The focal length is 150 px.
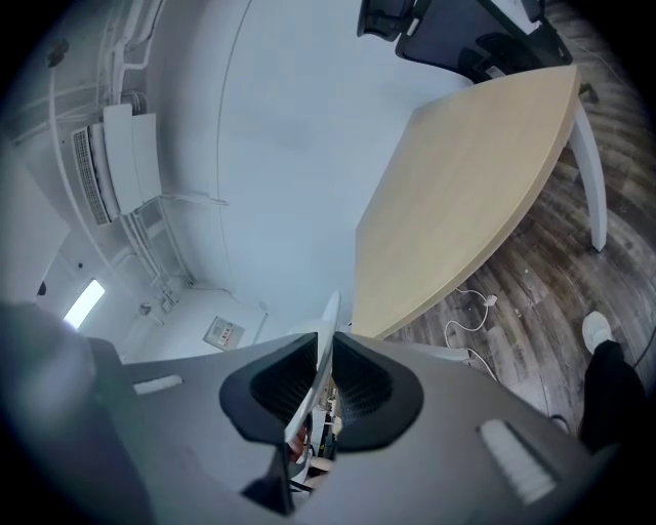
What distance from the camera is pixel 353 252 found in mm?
1490

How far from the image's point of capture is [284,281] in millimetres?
1998

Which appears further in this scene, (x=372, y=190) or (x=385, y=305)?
(x=372, y=190)

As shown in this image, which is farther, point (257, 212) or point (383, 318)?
point (257, 212)

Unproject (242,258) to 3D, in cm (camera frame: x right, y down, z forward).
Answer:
(-110.7, -0.3, 188.7)

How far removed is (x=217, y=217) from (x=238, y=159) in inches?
30.13

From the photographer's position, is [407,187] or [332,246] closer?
[407,187]

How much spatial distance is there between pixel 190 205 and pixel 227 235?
2.073ft

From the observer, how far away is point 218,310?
2.522 m

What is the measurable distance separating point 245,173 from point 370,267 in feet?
4.211

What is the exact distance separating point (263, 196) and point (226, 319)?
2.443m

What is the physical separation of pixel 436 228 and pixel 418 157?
1.324ft

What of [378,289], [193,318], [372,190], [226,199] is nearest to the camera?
[378,289]

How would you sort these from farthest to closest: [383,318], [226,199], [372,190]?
[226,199], [372,190], [383,318]

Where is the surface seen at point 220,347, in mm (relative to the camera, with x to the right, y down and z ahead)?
(-1858, 1543, 2194)

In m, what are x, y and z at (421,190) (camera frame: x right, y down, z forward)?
(0.326, -0.237, 0.460)

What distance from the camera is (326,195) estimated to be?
1177 millimetres

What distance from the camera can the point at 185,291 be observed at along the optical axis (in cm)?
248.0

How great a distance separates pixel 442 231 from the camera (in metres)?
0.322

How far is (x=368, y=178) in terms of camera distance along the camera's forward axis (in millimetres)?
1032

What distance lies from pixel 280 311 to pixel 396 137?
278.0 cm

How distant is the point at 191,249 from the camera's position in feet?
6.711

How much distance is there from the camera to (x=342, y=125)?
2.736 feet
